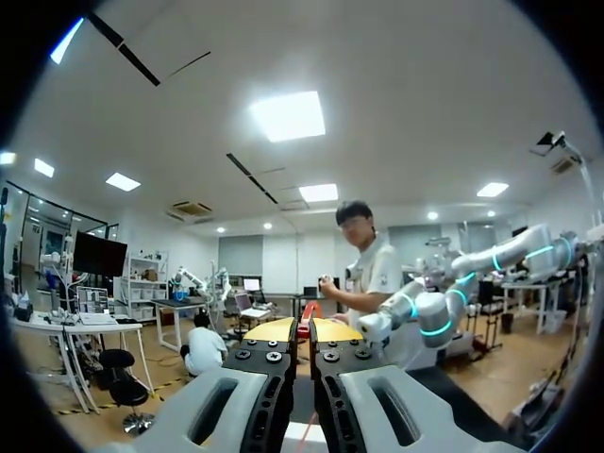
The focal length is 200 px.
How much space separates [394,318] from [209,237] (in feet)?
20.256

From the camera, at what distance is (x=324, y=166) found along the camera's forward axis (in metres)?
2.595

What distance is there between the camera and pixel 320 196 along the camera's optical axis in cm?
356.6

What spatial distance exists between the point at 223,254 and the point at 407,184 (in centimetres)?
521.0

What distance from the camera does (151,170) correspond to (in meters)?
2.135

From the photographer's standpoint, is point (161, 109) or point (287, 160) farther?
point (287, 160)

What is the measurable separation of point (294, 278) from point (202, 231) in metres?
2.885

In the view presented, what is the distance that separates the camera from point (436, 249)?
4641 mm

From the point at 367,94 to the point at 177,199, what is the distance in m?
3.555

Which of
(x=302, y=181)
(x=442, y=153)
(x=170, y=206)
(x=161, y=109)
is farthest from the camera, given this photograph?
(x=170, y=206)

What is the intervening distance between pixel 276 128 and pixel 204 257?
492.1 centimetres

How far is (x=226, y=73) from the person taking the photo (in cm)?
105.8

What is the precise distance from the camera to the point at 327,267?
202.16 inches

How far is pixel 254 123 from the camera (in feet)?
5.547

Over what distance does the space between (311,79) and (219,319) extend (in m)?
3.153

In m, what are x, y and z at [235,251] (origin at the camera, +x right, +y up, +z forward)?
(-2.096, -0.536, 5.628)

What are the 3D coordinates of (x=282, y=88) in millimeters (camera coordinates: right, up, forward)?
(-194, 1177, 1301)

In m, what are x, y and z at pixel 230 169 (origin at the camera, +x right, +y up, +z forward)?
(-1.034, 0.873, 2.493)

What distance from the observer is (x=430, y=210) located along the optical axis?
397.2 centimetres

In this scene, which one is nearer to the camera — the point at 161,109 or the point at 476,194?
the point at 161,109

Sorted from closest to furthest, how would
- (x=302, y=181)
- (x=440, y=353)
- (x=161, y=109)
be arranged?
(x=161, y=109)
(x=440, y=353)
(x=302, y=181)

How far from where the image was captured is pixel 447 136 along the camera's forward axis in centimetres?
170.4
